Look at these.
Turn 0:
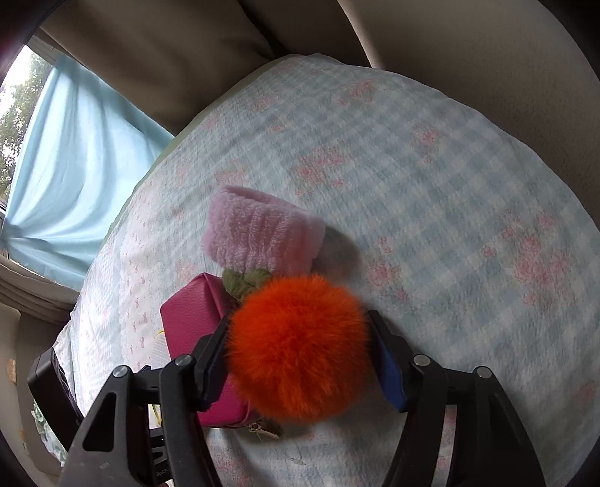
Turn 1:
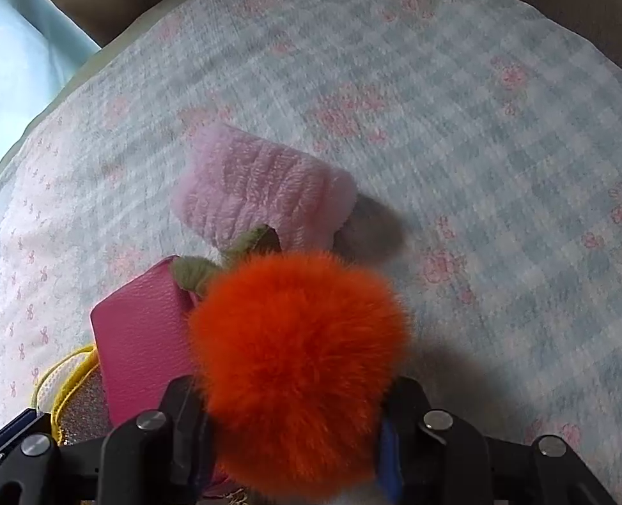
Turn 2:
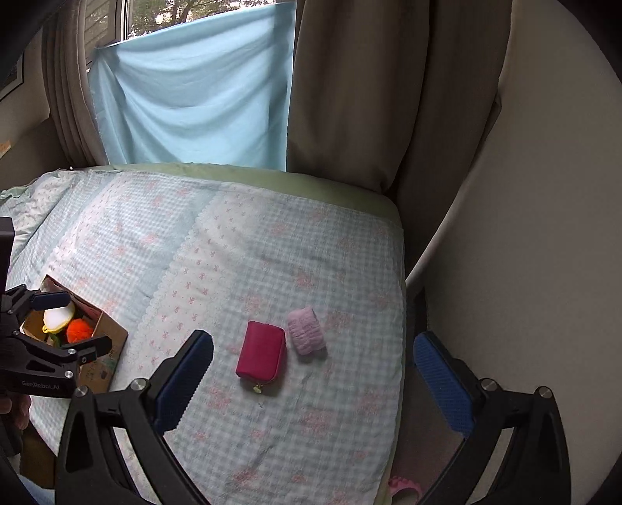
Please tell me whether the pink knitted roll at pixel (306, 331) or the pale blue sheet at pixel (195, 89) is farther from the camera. The more distant is the pale blue sheet.
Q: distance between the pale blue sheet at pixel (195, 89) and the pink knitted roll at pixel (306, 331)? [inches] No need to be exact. Approximately 41 inches.
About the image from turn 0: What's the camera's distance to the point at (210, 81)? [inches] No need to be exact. Its depth is about 16 inches.
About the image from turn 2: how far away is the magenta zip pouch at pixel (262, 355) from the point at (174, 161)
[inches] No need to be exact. Approximately 46 inches.
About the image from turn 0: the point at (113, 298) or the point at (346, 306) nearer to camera Closer: the point at (346, 306)
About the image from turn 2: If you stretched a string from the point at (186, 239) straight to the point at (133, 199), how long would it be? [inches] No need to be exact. Around 14 inches, point to point.
